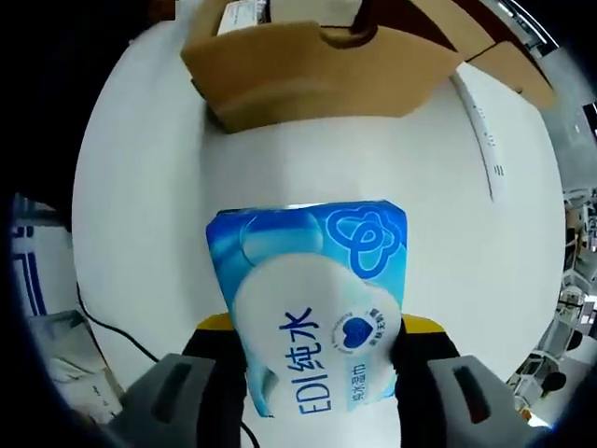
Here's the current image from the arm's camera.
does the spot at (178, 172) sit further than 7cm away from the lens Yep
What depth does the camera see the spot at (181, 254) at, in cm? 13.2cm or so.
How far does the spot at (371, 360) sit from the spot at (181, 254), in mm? About 151mm, straight-line.
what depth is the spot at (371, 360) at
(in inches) I'd estimate 3.0in.
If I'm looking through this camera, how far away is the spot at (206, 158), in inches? That's 5.3in.
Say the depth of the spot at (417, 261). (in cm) 14.6cm, roughly.
